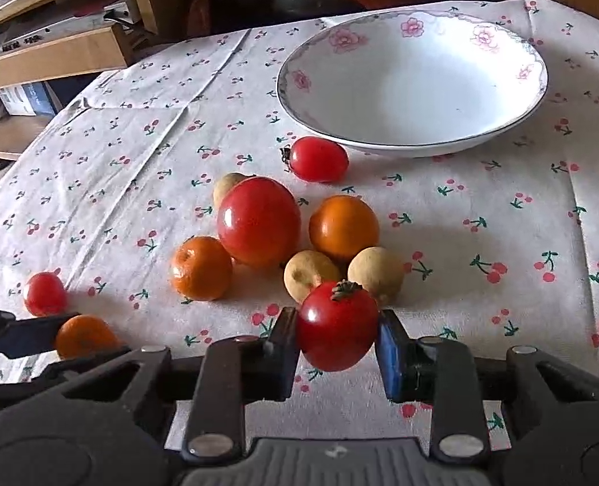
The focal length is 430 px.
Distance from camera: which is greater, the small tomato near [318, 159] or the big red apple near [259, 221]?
The small tomato.
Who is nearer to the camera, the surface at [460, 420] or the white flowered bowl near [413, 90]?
The surface at [460, 420].
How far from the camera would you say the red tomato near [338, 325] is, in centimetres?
Roughly 13 cm.
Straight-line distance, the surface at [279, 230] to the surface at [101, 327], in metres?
Roughly 0.11 m.
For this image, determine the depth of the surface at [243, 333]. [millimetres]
Roughly 200 mm.
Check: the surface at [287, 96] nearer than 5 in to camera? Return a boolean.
False
